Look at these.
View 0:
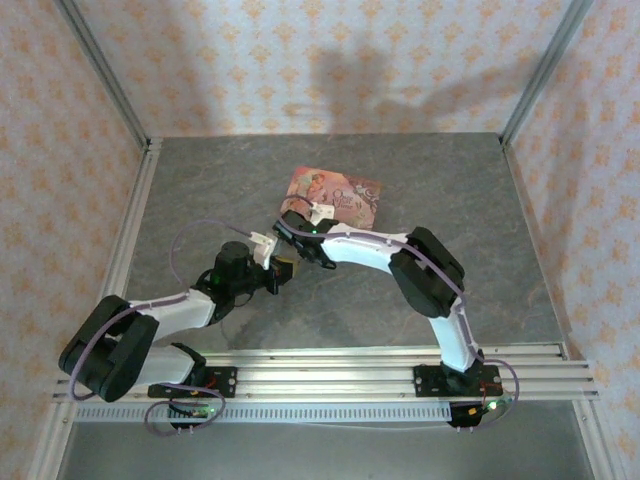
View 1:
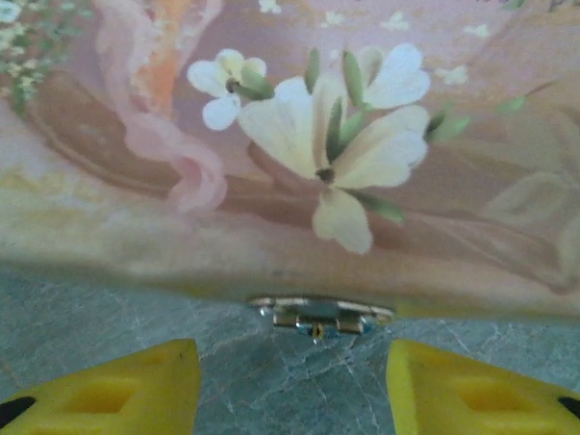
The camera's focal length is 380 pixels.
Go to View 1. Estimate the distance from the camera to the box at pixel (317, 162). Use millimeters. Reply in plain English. The distance from the camera to the box at pixel (317, 162) is 53 mm.
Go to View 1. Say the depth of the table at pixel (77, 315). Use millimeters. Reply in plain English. Seen from the camera, the table at pixel (77, 315) lies at a depth of 133 mm.
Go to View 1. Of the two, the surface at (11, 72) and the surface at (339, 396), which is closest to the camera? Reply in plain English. Of the surface at (11, 72) and the surface at (339, 396), the shallower in depth is the surface at (11, 72).
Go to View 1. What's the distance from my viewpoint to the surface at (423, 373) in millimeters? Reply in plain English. From the lens, the surface at (423, 373) is about 73 mm away.
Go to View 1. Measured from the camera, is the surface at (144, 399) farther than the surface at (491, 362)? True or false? false
